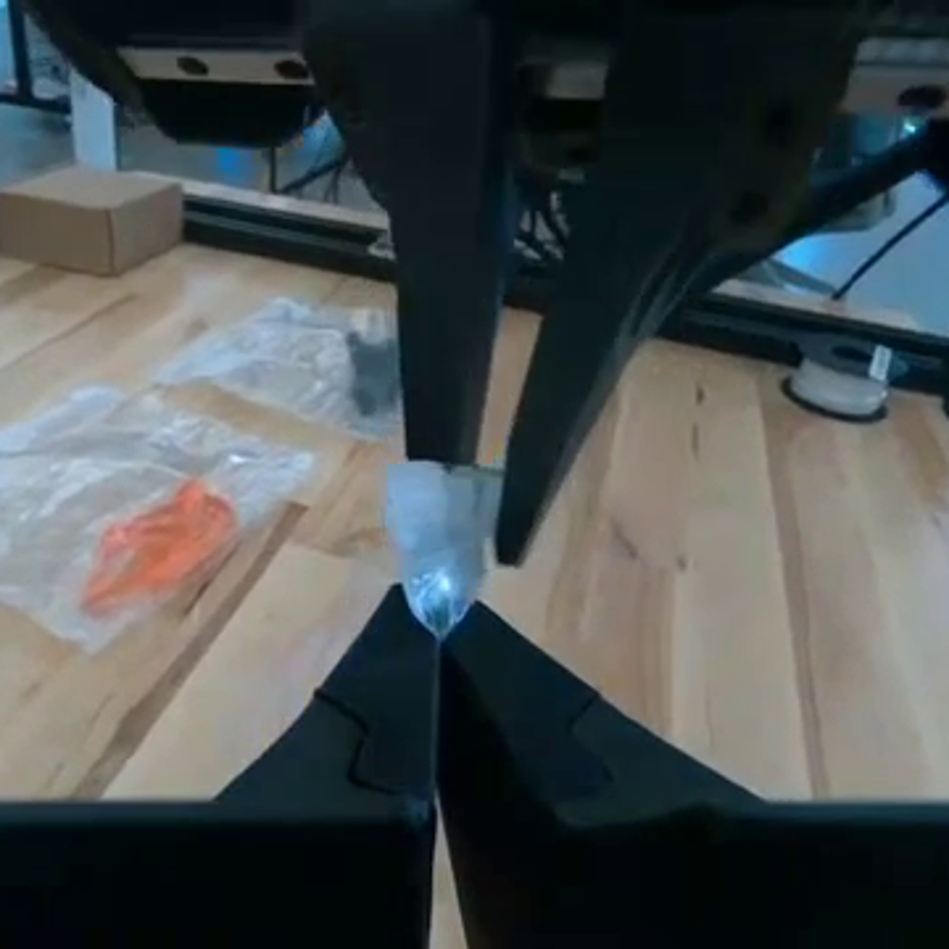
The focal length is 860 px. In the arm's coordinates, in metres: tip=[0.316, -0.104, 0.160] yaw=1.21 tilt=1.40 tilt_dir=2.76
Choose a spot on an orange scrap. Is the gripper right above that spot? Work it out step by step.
Orange scrap: at (167, 541)
Spot straight below the gripper: below the image
Gap right in the image ≈ -0.074 m
Gap up in the image ≈ 0.227 m
Image right, in the arm's axes = (cos(yaw), sin(yaw)) = (cos(1.21), sin(1.21)) = (0.353, 0.936)
Image up, in the arm's axes = (-sin(yaw), cos(yaw)) = (-0.936, 0.353)
Move = gap right * image right + gap up * image up = -0.074 * (0.353, 0.936) + 0.227 * (-0.936, 0.353) = (-0.239, 0.011) m
New position = tip + move = (0.316, -0.104) + (-0.239, 0.011) = (0.077, -0.093) m
Distance to move = sqrt((-0.239)^2 + 0.011^2) = 0.239 m
Lined up (within 0.02 m)? 0.239 >= 0.02, so no
